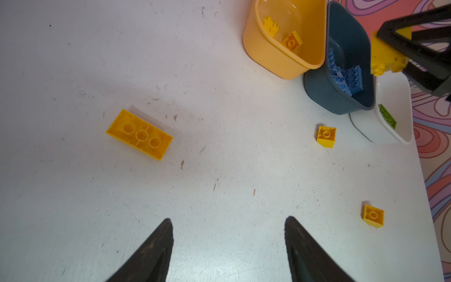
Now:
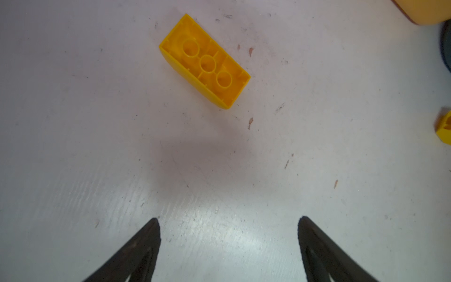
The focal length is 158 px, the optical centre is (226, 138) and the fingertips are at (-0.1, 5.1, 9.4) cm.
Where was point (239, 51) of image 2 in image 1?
[167, 119]
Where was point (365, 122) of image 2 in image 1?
[266, 145]
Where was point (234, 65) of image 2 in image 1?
[160, 132]
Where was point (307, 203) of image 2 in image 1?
[236, 211]
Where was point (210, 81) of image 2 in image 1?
[145, 145]
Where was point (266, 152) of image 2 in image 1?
[197, 182]
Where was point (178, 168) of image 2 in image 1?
[129, 209]
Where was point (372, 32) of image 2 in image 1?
[257, 89]
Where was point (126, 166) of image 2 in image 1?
[87, 217]
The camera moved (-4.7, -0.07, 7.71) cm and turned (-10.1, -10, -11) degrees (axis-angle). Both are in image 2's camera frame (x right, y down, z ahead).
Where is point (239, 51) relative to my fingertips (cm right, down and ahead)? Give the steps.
Match in image 1: (167, 119)
Lens distortion: small
With the camera's turn undone = (167, 119) rotated by (10.1, 10, 11) degrees = (202, 83)
Parallax in x = 202 - 239 = -37 px
Pixels from centre = 202 - 226 = -24 px
Depth = (focal length * move right - pixels from centre * move ahead) / parallax = (158 * (-4.7) - (-24) * 7.71) / (-37) = (-742.6 - (-185.04)) / (-37) = -557.56 / (-37) = 15.1 cm
Right of the camera ~ 1.2 cm
Down from the camera ~ -7.8 cm
From the fingertips = (right, down, depth) - fingertips = (1.2, -7.8, 15.1) - (-0.1, 5.1, 9.4) = (1.3, -12.9, 5.7) cm
Between the fingers? no
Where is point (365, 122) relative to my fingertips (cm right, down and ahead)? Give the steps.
Match in image 1: (266, 145)
Lens distortion: small
With the camera's turn undone = (266, 145) rotated by (10.1, 10, 11) degrees = (298, 128)
Parallax in x = 298 - 365 = -67 px
Pixels from centre = 298 - 226 = 72 px
Depth = (focal length * move right - pixels from centre * move ahead) / parallax = (158 * (-4.7) - 72 * 7.71) / (-67) = (-742.6 - 555.12) / (-67) = -1297.72 / (-67) = 19.4 cm
Right of the camera ~ 17.1 cm
Down from the camera ~ -1.8 cm
From the fingertips = (right, down, depth) - fingertips = (17.1, -1.8, 19.4) - (-0.1, 5.1, 9.4) = (17.2, -6.9, 10.0) cm
Between the fingers? no
